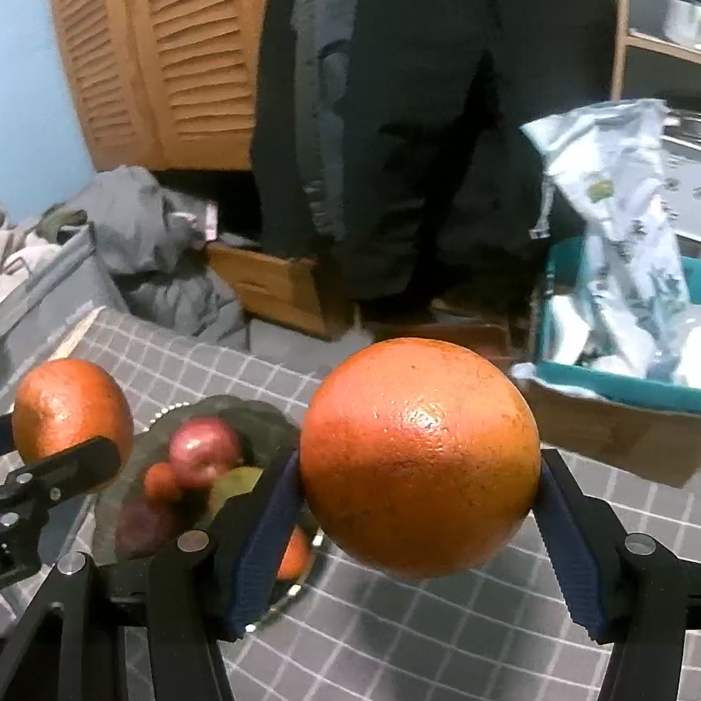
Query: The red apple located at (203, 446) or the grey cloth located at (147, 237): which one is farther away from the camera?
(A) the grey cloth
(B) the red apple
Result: A
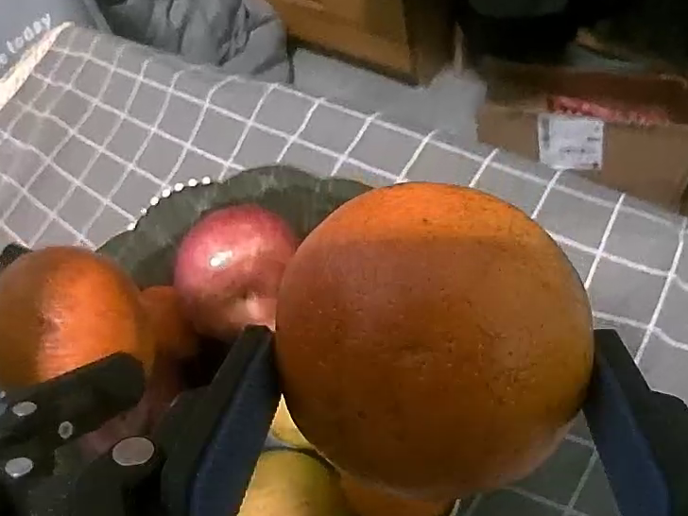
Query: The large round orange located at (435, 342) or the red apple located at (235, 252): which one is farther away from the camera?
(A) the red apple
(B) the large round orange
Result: A
